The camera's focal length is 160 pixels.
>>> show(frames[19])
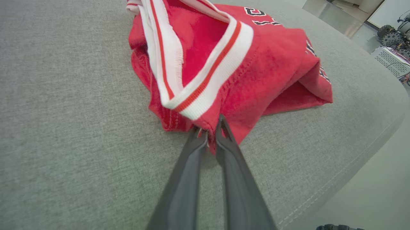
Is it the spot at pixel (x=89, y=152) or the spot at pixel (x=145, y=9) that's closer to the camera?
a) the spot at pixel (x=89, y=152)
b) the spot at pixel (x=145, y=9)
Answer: a) the spot at pixel (x=89, y=152)
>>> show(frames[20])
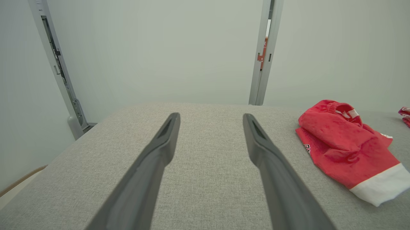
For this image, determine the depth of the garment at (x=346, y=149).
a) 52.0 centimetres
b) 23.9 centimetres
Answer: b) 23.9 centimetres
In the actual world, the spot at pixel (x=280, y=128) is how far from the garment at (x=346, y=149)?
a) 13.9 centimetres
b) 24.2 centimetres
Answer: a) 13.9 centimetres
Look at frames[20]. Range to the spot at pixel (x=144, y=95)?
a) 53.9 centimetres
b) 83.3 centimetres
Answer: b) 83.3 centimetres
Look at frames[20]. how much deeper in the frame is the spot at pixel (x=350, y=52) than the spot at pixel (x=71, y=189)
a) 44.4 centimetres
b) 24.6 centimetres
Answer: a) 44.4 centimetres
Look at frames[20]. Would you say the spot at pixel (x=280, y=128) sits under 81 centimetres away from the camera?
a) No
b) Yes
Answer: b) Yes
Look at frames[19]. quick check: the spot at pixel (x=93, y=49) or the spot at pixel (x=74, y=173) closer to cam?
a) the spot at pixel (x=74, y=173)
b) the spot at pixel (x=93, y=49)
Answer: a) the spot at pixel (x=74, y=173)
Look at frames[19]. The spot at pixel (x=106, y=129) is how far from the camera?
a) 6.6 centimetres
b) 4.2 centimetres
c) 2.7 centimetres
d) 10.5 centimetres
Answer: d) 10.5 centimetres
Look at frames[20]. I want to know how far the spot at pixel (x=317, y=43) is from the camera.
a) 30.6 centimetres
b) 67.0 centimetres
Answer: b) 67.0 centimetres
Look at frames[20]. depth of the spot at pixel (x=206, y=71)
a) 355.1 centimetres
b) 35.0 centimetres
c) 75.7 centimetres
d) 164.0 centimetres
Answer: c) 75.7 centimetres
